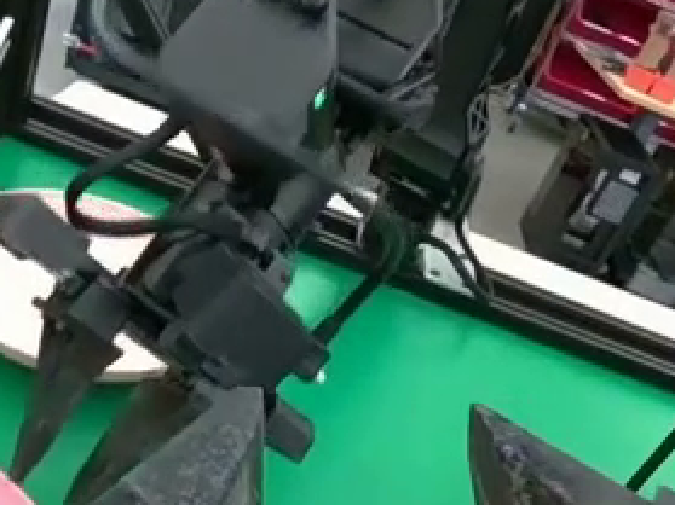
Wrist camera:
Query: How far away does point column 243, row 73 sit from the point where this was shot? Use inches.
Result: 11.1in.
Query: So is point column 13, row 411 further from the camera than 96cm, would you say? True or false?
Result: False.
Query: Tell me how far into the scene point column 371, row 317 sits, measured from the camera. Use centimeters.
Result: 60.7cm.
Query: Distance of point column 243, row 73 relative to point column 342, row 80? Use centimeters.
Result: 7.1cm.
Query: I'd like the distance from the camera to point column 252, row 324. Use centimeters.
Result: 30.3cm.
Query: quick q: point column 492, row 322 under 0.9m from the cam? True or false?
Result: True.
